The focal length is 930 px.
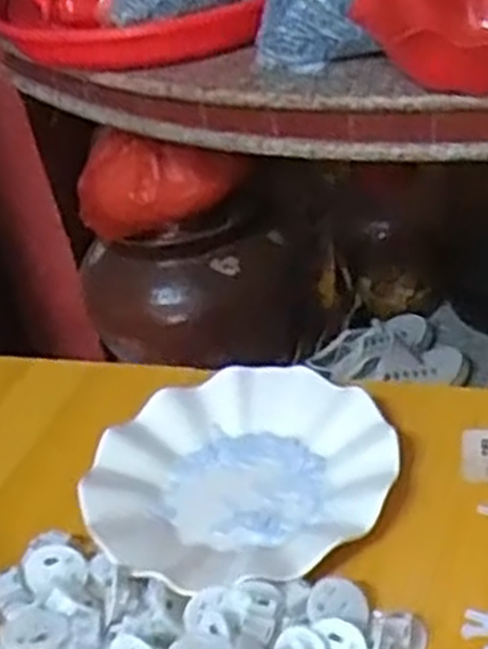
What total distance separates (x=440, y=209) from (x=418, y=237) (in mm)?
70

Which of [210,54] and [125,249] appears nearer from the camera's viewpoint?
[210,54]

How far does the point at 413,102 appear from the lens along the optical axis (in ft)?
2.744

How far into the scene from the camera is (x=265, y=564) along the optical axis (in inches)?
19.83

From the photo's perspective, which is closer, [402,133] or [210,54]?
[402,133]

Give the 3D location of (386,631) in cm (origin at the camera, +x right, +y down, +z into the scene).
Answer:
(6.8, 14.8, 43.4)

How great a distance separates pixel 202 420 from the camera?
61.4 centimetres

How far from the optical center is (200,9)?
98.0cm

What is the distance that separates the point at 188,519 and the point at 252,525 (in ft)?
0.132

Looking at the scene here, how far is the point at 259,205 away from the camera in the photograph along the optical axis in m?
1.538

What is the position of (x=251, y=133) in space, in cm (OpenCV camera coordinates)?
(0.9, -18.5, 92.4)

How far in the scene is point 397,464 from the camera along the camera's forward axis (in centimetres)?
53.1

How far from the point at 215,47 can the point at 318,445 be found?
539 mm

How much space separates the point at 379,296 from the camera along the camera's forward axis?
1.460m

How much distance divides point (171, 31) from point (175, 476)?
1.763 ft

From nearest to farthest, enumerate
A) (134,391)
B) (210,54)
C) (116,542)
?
(116,542)
(134,391)
(210,54)

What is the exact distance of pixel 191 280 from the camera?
4.020ft

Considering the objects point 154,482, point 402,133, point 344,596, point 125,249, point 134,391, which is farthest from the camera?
point 125,249

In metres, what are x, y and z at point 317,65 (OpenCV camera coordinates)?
(0.073, -0.250, 0.921)

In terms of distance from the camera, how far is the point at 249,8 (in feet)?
3.149

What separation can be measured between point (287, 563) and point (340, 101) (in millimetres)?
492

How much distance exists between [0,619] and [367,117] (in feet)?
1.819

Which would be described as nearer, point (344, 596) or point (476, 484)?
point (344, 596)
